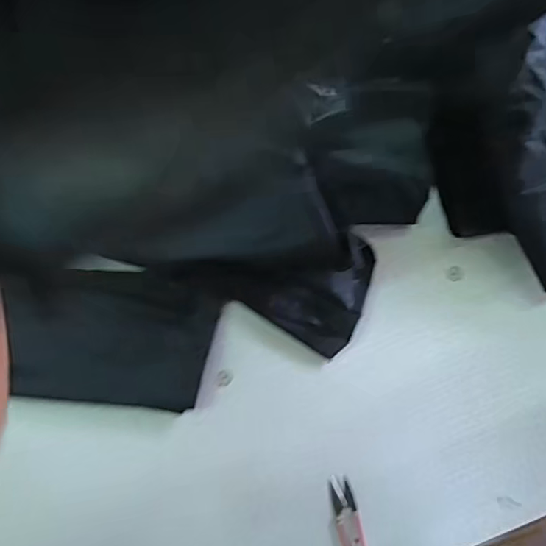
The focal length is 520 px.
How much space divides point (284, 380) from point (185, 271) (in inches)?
5.33

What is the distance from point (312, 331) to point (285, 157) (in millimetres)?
153

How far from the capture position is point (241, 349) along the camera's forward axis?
1.602 feet

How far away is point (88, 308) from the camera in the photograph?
1.565 ft

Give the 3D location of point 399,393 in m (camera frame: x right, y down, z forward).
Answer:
(0.120, 0.114, 0.472)

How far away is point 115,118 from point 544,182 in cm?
34.1

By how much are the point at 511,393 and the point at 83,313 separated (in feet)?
1.324

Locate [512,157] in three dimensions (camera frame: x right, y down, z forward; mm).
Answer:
(195, -92, 428)

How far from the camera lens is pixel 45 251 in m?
0.449

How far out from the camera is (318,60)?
1.501ft

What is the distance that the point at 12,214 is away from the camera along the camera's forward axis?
42.3cm

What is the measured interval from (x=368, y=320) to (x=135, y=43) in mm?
285

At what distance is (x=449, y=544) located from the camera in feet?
1.473

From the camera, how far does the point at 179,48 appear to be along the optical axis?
422 mm

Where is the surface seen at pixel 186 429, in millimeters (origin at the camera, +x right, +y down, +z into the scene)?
(-82, 150, 484)

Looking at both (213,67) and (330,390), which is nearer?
(213,67)

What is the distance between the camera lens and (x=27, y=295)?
1.483 ft

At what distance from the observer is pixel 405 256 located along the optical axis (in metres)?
0.487

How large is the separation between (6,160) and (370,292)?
1.003ft

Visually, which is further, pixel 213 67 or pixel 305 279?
pixel 305 279
